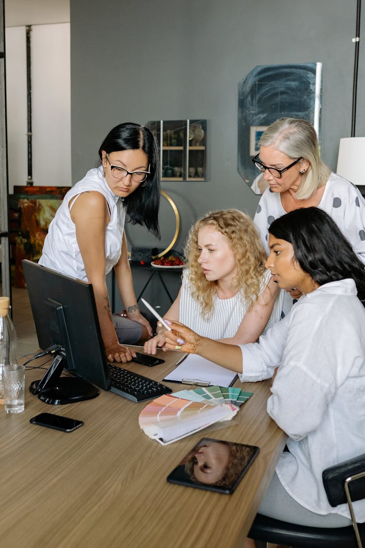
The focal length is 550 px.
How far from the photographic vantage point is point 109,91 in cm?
491

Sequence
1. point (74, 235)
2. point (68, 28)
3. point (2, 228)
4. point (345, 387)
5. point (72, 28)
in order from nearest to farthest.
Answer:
point (345, 387) → point (74, 235) → point (2, 228) → point (72, 28) → point (68, 28)

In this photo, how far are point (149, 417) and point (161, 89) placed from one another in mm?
3911

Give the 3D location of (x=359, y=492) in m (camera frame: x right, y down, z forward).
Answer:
(0.41, 0.50, 1.25)

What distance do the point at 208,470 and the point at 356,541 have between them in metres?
0.47

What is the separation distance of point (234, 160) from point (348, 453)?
3547 mm

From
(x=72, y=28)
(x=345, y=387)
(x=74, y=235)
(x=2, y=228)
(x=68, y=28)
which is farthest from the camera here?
(x=68, y=28)

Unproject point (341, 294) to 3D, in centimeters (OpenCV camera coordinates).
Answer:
(41, 5, 141)

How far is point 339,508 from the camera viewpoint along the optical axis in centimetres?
131

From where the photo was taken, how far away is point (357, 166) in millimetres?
3828

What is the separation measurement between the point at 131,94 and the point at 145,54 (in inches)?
14.1

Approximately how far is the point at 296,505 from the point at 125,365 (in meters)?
0.74

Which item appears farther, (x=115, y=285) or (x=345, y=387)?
(x=115, y=285)

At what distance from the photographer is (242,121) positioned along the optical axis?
451cm

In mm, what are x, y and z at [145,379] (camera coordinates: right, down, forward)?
(-112, 317, 1645)

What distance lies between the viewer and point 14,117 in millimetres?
7293

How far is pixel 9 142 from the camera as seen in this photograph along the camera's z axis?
736 centimetres

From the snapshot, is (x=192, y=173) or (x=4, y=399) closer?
(x=4, y=399)

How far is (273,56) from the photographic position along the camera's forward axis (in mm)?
4367

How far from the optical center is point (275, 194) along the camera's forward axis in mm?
2584

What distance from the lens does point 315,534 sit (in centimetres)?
131

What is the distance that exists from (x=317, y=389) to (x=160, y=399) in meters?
0.43

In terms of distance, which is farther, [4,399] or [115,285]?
[115,285]
